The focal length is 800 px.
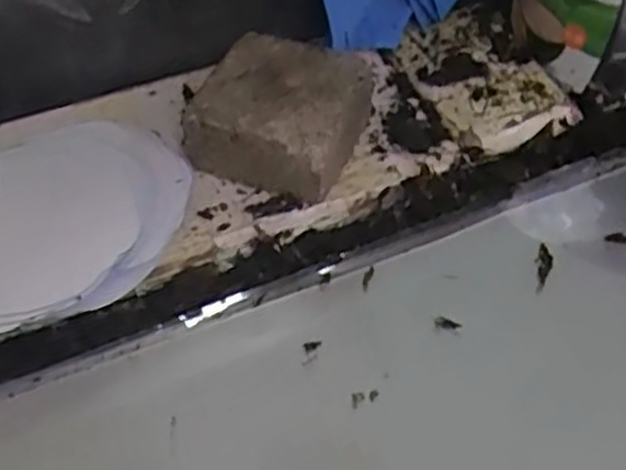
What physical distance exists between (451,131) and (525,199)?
0.238 feet

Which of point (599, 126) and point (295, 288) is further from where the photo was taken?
point (599, 126)

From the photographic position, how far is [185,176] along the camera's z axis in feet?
1.798

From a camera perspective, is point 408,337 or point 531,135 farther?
point 531,135

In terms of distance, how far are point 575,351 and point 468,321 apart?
62 mm

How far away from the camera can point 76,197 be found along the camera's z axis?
0.529m

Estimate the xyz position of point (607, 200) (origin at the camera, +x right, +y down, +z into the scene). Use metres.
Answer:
(0.194, -0.023, 0.538)

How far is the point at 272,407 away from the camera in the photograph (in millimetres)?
448

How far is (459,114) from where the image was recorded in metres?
0.581

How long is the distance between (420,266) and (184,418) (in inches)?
6.92

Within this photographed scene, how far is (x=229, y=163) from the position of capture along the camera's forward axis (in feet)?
1.757

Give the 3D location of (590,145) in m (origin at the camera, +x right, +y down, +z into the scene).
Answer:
(0.196, -0.063, 0.576)

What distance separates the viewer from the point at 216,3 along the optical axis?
580 millimetres

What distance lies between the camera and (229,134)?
0.514 metres

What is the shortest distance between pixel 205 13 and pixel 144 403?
28.9 centimetres

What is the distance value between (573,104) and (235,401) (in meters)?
0.331

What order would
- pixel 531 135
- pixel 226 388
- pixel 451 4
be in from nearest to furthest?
pixel 226 388, pixel 531 135, pixel 451 4

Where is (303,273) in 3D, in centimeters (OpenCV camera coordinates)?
(-0.6, 2.5, 51.1)

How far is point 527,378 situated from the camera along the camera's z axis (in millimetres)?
458

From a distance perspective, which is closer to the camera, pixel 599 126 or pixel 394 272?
pixel 394 272

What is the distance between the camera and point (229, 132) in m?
0.512

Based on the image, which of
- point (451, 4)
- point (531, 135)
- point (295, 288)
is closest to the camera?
point (295, 288)

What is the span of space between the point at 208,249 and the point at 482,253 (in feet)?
0.578
